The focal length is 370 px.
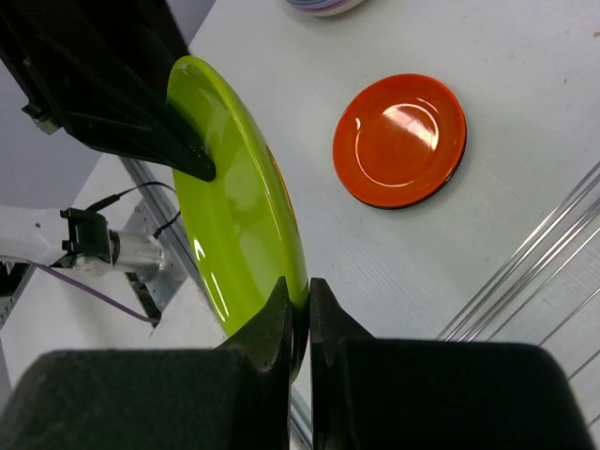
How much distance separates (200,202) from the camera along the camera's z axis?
0.730 ft

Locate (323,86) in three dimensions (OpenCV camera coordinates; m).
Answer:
(0.026, -0.190, 0.497)

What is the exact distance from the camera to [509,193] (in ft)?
1.168

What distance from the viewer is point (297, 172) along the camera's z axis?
500 mm

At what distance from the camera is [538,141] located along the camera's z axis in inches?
13.72

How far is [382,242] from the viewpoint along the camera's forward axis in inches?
16.51

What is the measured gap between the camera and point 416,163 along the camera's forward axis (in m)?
0.404

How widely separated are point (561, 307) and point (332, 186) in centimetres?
26.9

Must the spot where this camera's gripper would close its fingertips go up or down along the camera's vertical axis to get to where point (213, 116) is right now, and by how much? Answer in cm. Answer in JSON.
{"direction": "up", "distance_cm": 7.6}

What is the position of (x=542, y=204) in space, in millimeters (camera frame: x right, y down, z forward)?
(221, -21, 339)

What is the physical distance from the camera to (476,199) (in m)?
0.371

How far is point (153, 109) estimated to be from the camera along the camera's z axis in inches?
6.96

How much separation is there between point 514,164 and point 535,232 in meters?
0.069

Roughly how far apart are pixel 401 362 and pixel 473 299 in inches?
14.45

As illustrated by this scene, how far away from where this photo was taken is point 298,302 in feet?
0.378

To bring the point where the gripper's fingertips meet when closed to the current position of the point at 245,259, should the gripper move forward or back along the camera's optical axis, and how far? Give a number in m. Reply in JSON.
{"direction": "forward", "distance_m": 0.058}

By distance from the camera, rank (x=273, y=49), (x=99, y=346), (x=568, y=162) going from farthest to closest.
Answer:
(x=99, y=346)
(x=273, y=49)
(x=568, y=162)

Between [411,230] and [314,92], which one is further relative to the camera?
[314,92]

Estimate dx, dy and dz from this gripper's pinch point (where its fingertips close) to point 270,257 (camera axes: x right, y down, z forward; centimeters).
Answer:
(-1.5, -0.9, 3.2)

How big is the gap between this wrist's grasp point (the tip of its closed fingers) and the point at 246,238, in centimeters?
6.3

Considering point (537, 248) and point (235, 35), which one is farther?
point (235, 35)

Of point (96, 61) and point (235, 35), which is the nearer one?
point (96, 61)

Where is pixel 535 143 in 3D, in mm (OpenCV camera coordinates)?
(221, -80, 350)

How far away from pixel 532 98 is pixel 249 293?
1.103ft

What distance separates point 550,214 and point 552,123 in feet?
0.286

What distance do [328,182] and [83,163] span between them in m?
0.592

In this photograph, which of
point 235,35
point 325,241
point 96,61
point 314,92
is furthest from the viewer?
point 235,35
